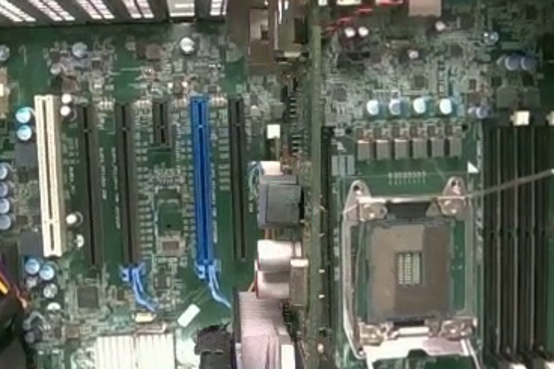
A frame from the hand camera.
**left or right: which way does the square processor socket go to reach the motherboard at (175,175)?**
Left.

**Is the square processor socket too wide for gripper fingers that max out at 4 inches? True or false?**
False.

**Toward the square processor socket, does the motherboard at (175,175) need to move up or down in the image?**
Down.

